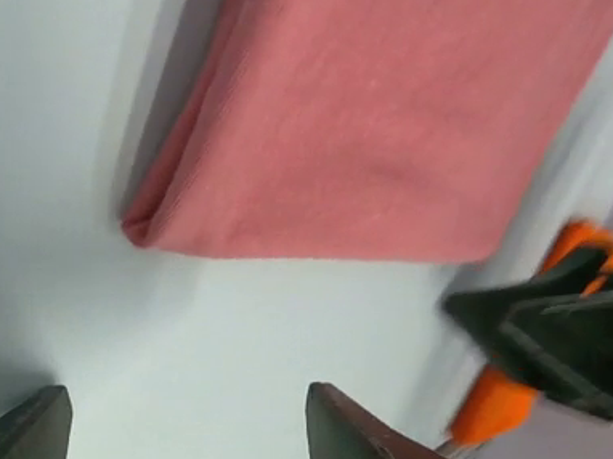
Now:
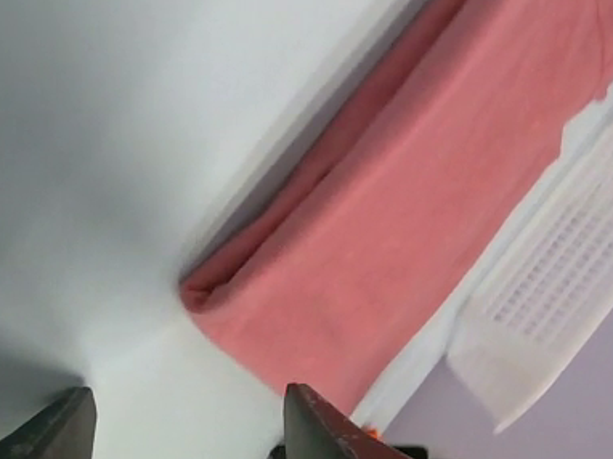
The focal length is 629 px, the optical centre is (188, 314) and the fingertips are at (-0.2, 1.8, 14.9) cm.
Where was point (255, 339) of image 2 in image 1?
[261, 232]
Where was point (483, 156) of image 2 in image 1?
out of view
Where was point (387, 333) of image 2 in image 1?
[507, 134]
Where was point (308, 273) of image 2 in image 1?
[309, 131]
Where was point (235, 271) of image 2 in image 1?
[165, 190]
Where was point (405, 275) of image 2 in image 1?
[496, 62]
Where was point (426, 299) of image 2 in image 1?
[565, 65]
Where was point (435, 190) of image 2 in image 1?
out of view
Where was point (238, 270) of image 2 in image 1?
[168, 188]
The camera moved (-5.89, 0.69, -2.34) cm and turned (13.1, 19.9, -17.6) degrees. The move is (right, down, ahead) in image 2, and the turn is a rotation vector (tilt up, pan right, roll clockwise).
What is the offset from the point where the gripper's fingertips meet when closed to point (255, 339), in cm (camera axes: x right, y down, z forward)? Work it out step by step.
Match in image 1: (261, 232)
Lens distortion: small
With the camera's turn undone = (261, 232) rotated by (-13.1, -19.9, 17.6) degrees = (42, 368)
Disparity in x = 42 - 255 = -213 px
Pixels from centre = 42 - 188 = -146 px
Depth = (focal length * move right - pixels from centre * move ahead) / disparity = (629 * (-5.89) - (-146) * (-2.34)) / (-213) = (-3704.81 - 341.64) / (-213) = -4046.45 / (-213) = 19.0 cm
Right of the camera = (x - centre x) * depth / focal length = (255 - 188) * 19.0 / 629 = 2.0 cm
Down from the camera = (y - centre y) * depth / focal length = (339 - 314) * 19.0 / 629 = 0.8 cm
From the fingertips = (right, down, depth) - fingertips = (2.0, 0.8, 19.0) - (-0.2, 1.8, 14.9) = (2.2, -1.0, 4.1) cm
Between the fingers? no
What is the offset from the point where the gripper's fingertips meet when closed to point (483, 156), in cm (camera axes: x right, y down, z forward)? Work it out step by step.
Match in image 1: out of view, so can't triangulate
Depth ~ 26.5 cm
Right of the camera = (x - centre x) * depth / focal length = (483 - 188) * 26.5 / 629 = 12.4 cm
Down from the camera = (y - centre y) * depth / focal length = (156 - 314) * 26.5 / 629 = -6.7 cm
From the fingertips = (right, down, depth) - fingertips = (12.4, -6.7, 26.5) - (-0.2, 1.8, 14.9) = (12.6, -8.5, 11.6) cm
Between the fingers? no
